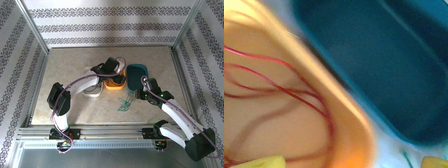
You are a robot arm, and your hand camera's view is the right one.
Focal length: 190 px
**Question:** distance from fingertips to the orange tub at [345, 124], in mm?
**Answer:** 145

